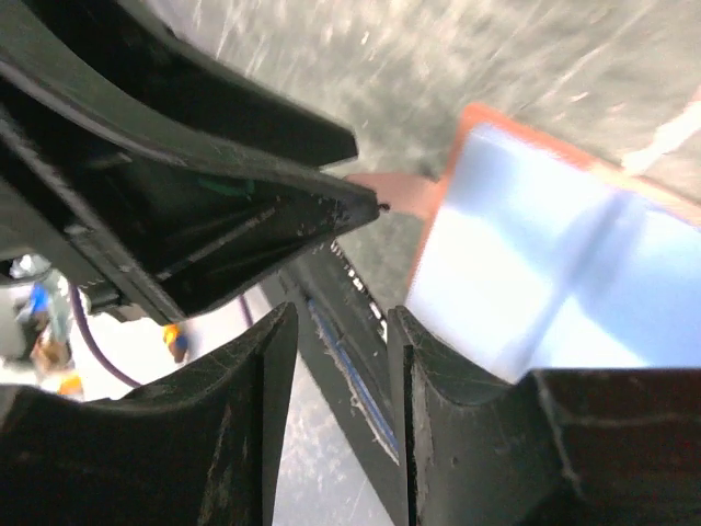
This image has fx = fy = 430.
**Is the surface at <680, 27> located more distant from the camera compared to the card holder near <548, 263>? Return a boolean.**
false

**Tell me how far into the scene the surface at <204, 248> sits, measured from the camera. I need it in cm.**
14.4cm

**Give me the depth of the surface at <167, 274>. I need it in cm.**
14.0cm

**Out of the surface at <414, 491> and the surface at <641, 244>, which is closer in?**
the surface at <414, 491>

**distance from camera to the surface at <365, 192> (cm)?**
15.3cm

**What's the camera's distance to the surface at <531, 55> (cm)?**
16.2cm

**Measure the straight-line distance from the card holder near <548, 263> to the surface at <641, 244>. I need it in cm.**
3.5cm

